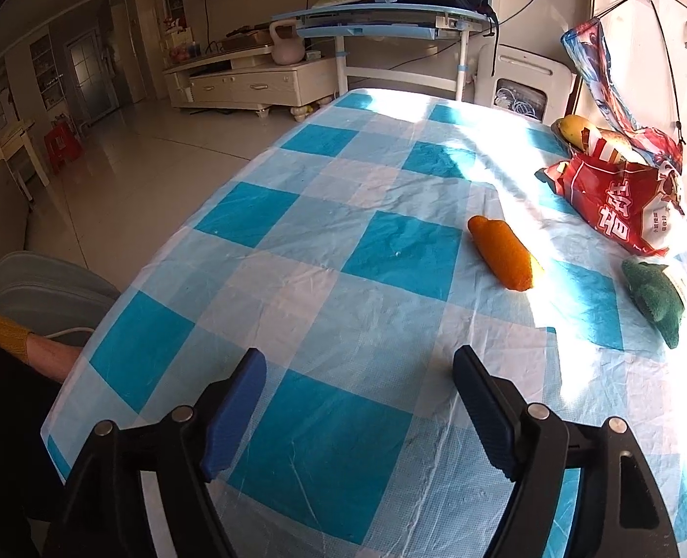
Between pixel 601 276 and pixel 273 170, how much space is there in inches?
9.93

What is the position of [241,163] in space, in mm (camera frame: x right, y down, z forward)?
(-433, -483, 1147)

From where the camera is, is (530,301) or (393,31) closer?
(530,301)

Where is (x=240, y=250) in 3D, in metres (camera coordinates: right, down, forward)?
(-0.061, -0.017, 0.171)

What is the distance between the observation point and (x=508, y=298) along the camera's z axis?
0.448ft

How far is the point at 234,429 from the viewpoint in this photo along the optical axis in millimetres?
79

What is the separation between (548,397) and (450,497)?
2.40 inches

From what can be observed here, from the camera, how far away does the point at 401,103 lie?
0.31 meters

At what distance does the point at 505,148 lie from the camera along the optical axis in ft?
0.78

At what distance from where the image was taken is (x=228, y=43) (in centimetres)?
132.1

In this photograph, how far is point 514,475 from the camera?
5.5cm

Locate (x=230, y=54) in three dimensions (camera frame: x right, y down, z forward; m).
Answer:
(-0.674, -1.287, 1.283)

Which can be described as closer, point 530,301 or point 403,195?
point 530,301

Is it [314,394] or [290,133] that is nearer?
[314,394]

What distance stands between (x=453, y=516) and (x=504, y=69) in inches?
47.22

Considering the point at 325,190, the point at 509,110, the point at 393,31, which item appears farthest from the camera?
the point at 509,110

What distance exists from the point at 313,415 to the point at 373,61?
1.61 m

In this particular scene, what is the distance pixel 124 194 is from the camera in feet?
3.84

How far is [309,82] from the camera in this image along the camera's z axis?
1221mm

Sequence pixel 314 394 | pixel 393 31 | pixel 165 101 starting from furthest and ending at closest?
pixel 165 101, pixel 393 31, pixel 314 394

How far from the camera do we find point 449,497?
3.26 inches

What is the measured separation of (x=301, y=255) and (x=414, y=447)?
11.3cm

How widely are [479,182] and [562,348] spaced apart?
5.45 inches
